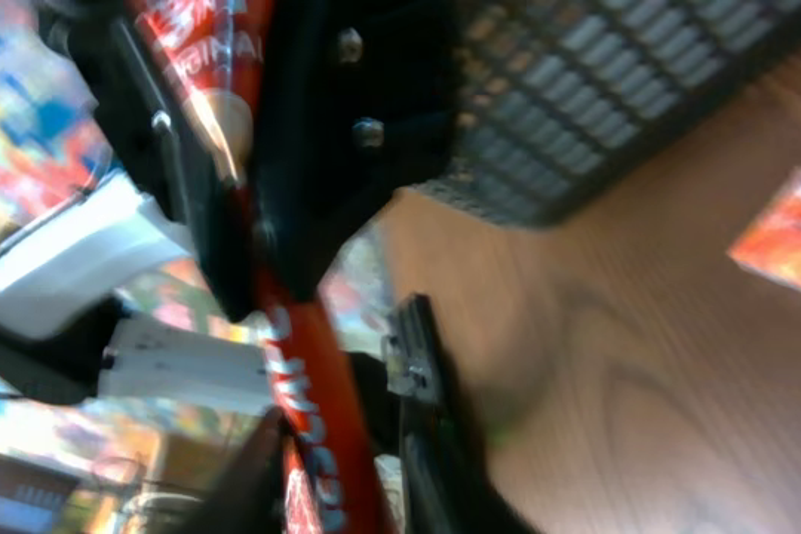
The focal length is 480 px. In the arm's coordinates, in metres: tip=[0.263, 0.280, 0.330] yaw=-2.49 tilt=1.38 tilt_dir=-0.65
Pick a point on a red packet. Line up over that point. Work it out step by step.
Red packet: at (770, 251)
Where the gripper would land: (331, 441)
Error right in the picture ~ 0.072 m
Error up in the picture ~ 0.194 m
Picture right, in the arm's axes = (cos(yaw), sin(yaw)) = (cos(-2.49), sin(-2.49)) = (-0.795, -0.606)
Picture up, in the arm's axes = (-sin(yaw), cos(yaw)) = (0.606, -0.795)
Move = error right * picture right + error up * picture up = 0.072 * (-0.795, -0.606) + 0.194 * (0.606, -0.795) = (0.060, -0.198) m
New position = tip + move = (0.263, 0.280) + (0.060, -0.198) = (0.323, 0.082) m
Distance to move = sqrt(0.060**2 + (-0.198)**2) = 0.207 m
Lined up already (within 0.02 m)? 0.207 >= 0.02, so no
